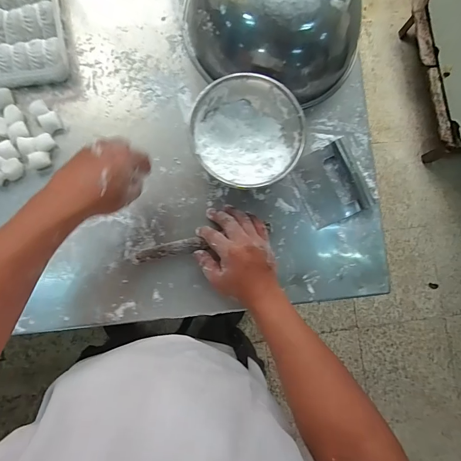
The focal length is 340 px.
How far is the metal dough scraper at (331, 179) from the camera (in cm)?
56.8
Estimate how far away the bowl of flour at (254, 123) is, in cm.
52.9
